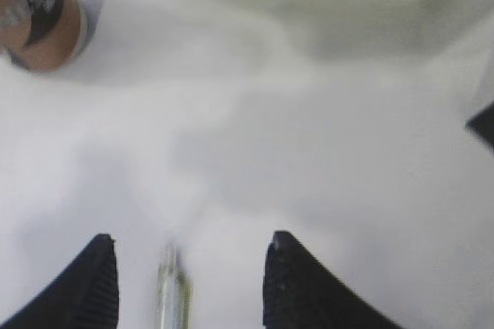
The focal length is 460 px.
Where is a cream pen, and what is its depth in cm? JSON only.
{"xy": [170, 318], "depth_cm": 22.4}
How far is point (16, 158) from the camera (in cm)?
26.9
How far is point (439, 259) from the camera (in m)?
0.219
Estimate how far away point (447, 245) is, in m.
0.220
